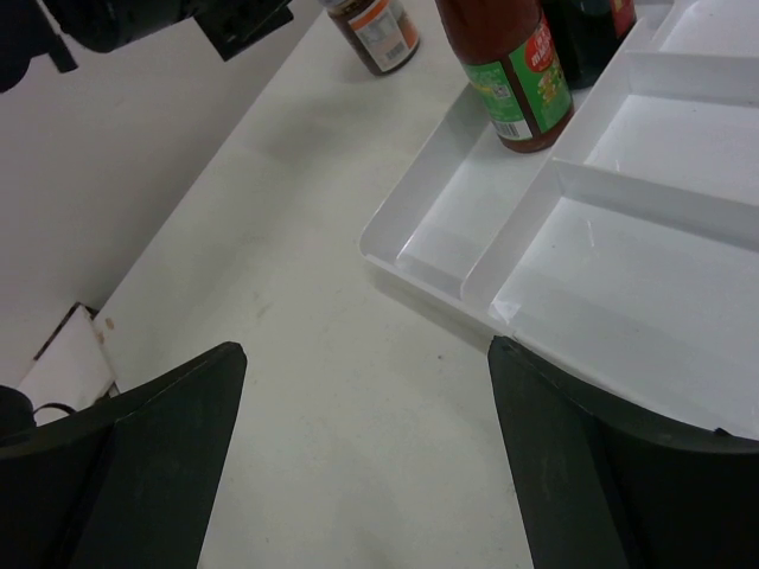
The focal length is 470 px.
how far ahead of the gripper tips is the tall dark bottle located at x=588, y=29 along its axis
22.4 centimeters.
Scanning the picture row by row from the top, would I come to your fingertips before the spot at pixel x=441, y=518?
Yes.
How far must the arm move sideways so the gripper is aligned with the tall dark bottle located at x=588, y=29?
13.5 centimeters to the right.
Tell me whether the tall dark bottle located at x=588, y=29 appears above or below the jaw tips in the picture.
Above.
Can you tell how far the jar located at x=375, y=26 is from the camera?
42.2 centimeters.
